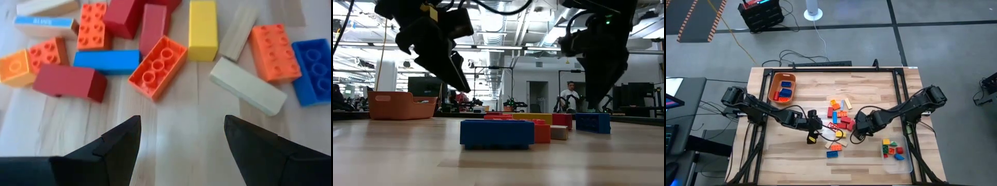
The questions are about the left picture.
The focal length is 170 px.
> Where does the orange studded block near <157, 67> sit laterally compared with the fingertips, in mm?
21 millimeters to the left.
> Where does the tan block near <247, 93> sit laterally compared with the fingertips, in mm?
69 millimeters to the right.
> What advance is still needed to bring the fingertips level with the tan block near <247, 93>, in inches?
2.3 inches.
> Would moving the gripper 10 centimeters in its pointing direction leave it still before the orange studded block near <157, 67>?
Nope.
